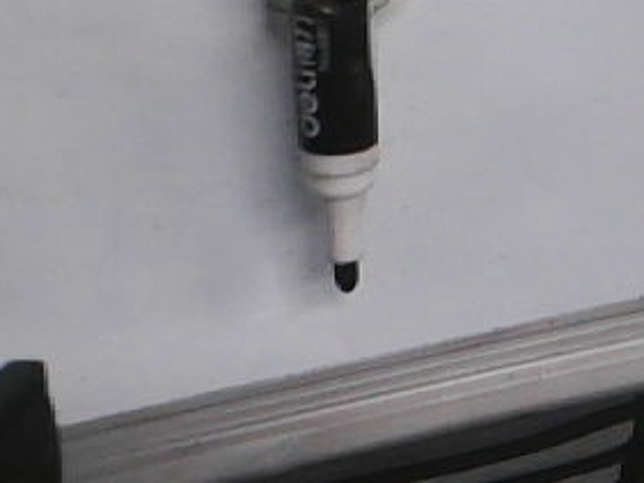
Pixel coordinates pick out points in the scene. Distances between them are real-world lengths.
The spot at pixel (347, 51) to the spot at pixel (228, 40), how far?
Answer:
3.2 centimetres
The spot at pixel (564, 388) or the spot at pixel (322, 53): which one is farther away from the camera?
Answer:
The spot at pixel (564, 388)
What's the length of the vector from the spot at pixel (404, 369) to the spot at pixel (322, 53)?
Answer:
7.8 centimetres
Would the spot at pixel (189, 333) be farther from the viewpoint than the spot at pixel (347, 51)? Reply YES or NO.
Answer:
YES
What is the true 3D distance from the spot at pixel (37, 207) to the spot at pixel (189, 333)?
Answer:
3.8 centimetres
Give the depth of the spot at pixel (228, 40) relative to the camera.
Answer:
20.7 centimetres
How far into the scene is the spot at pixel (404, 369), counting from the camera?
Answer:
23.5 centimetres
From where this photo was taken, how far away is the spot at pixel (37, 207)?
Answer:
21.5 centimetres
